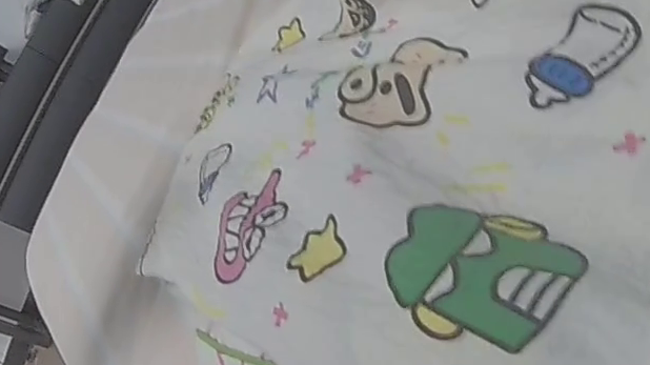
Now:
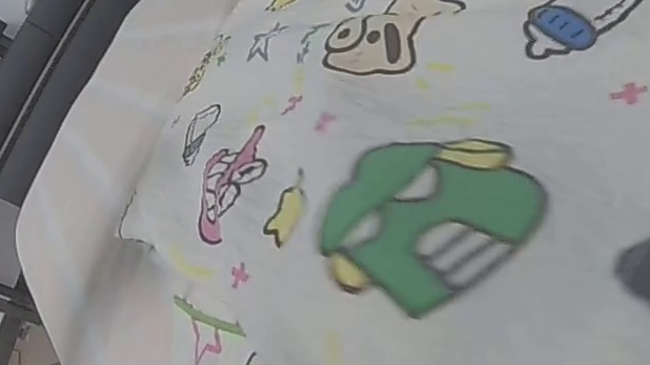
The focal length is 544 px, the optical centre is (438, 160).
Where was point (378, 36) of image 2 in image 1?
[390, 87]
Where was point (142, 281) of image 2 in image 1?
[161, 313]
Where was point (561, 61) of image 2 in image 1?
[563, 110]
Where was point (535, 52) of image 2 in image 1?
[539, 101]
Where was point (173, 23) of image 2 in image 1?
[177, 54]
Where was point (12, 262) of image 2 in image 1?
[20, 287]
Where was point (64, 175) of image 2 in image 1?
[74, 204]
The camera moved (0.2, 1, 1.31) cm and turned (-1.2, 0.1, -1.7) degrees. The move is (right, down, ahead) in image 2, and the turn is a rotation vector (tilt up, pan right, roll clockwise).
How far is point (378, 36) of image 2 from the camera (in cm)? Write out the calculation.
Same point in image 1: (390, 87)
Lens distortion: small
Corrected for the turn = (390, 87) rotated by (1.2, -0.1, 1.7) degrees = (391, 74)
Shift in y = 74 - 36 = 38 px
Pixels from centre = 74 - 160 = -86 px
Depth = (focal length * move down - pixels from centre * move ahead) / shift = (544 * 1 - (-86) * 1.31) / 38 = (544 - (-112.66)) / 38 = 656.66 / 38 = 17.3 cm
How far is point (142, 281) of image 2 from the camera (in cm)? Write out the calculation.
Same point in image 1: (161, 313)
Lens distortion: too large to triangulate
Estimated depth ≈ 29.0 cm
